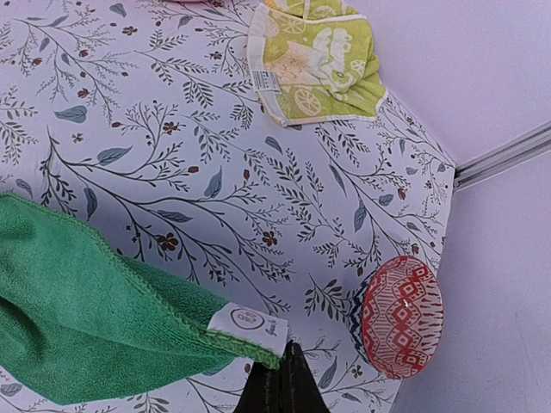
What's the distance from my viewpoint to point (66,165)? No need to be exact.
Point (66,165) lies at roughly 20 cm from the camera.
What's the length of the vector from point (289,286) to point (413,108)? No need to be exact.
Measured in 3D, the distance from point (289,286) to point (413,108) is 37 cm.
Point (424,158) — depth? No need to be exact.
The camera sees point (424,158) at a depth of 41 cm.
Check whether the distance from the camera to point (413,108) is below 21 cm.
no
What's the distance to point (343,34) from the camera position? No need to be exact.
From where the picture was taken, point (343,34) is about 37 cm away.
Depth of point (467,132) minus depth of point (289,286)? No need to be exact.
The depth of point (467,132) exceeds that of point (289,286) by 17 cm.
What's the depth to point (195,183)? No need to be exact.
In camera coordinates, point (195,183) has a depth of 25 cm.
